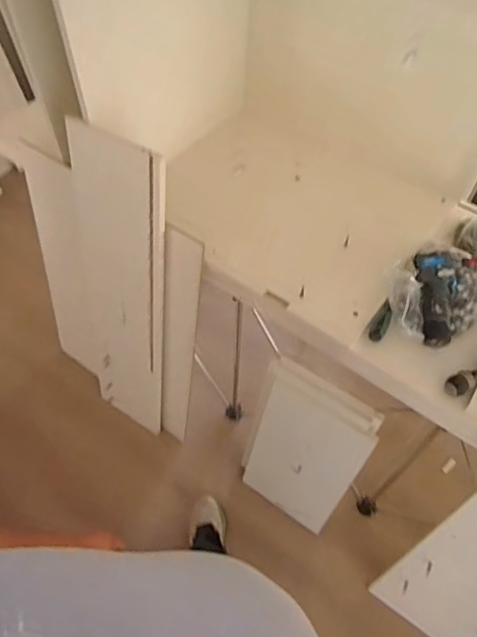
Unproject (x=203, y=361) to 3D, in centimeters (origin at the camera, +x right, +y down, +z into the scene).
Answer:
(-12.1, 14.8, 166.1)

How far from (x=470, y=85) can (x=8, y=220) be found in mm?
1991

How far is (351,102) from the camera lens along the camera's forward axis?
3.846ft

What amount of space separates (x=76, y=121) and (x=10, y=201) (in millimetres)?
1479

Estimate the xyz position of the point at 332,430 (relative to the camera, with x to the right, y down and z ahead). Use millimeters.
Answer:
(239, 286, 1233)

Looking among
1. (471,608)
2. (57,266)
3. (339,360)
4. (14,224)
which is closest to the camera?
(339,360)

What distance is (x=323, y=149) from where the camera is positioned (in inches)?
48.08

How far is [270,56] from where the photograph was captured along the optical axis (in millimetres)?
1177

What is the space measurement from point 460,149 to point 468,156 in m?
0.045

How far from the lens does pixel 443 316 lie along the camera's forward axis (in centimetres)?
95.6

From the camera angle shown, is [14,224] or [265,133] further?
[14,224]

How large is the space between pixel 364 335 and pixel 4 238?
1833 mm

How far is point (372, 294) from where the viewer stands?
1040 mm

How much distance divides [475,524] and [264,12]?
1.230 metres

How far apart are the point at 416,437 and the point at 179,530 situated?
861mm

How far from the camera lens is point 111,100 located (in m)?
1.076

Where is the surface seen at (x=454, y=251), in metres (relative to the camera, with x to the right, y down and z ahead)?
(0.466, -0.145, 1.041)

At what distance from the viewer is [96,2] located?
36.81 inches

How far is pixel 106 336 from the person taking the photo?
57.79 inches

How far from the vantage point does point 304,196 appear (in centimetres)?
124.0

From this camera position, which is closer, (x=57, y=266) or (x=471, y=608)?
(x=471, y=608)

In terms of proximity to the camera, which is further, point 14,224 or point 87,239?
point 14,224

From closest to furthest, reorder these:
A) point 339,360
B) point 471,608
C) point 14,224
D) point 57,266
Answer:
point 339,360 → point 471,608 → point 57,266 → point 14,224
